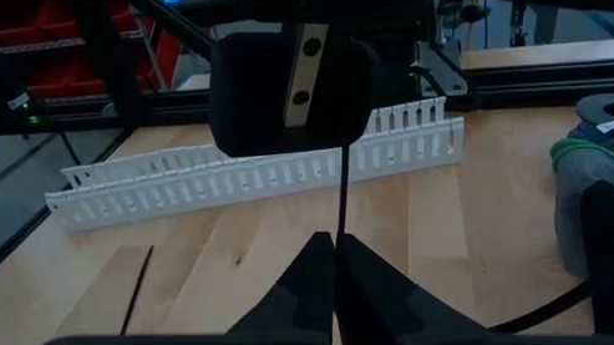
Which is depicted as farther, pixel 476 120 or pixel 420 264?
pixel 476 120

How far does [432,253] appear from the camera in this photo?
309 millimetres

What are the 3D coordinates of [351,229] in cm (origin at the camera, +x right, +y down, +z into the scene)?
(3.8, 4.9, 34.4)

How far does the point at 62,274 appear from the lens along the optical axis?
13.97 inches

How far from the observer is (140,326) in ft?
0.968

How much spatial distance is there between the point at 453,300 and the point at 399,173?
0.149m

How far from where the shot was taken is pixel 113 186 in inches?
15.01

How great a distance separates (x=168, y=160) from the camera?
418 millimetres

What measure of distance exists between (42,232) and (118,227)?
9.1 cm

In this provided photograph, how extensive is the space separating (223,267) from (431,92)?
0.991ft

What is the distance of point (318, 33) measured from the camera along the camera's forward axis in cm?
12.9

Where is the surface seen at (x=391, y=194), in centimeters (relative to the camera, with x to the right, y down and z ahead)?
(7.7, 2.1, 37.2)

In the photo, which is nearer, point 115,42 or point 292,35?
point 292,35

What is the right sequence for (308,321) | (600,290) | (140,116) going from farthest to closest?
(140,116), (600,290), (308,321)

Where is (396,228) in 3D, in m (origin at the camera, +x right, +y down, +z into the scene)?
(0.074, 0.047, 0.337)

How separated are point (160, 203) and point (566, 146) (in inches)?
14.54

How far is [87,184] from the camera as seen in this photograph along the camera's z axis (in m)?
0.428

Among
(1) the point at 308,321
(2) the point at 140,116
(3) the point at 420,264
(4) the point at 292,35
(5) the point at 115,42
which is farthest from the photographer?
(2) the point at 140,116

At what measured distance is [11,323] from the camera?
12.49 inches

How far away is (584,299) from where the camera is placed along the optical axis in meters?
0.254

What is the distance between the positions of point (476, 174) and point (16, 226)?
48.4 centimetres

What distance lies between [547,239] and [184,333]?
0.901 feet
